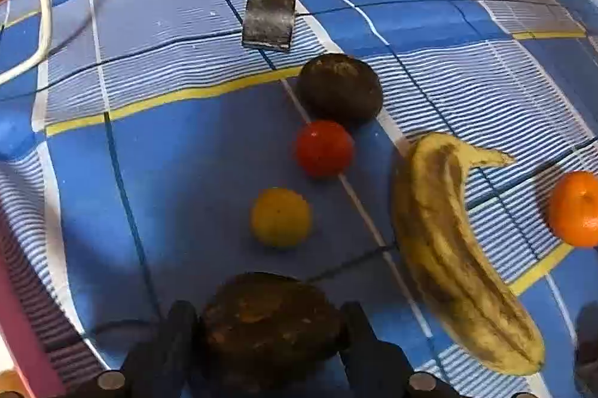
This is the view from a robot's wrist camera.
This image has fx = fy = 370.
Under the rule 'ignore the dark brown avocado unless it is the nearer of it and the dark round fruit located at (x=340, y=89) to the lens', is the dark brown avocado ignored? no
Is the spotted banana more or less of a hazard to an arm working on the left side of the view than to one on the right? less
Which way should the spotted banana slide to reach the nearer side edge of the photo, left or right? right
Under the convention that brightness falls off with distance from the lens in a depth image, which object shows up more dimly, the red tomato located at (x=323, y=149) or the dark brown avocado? the red tomato
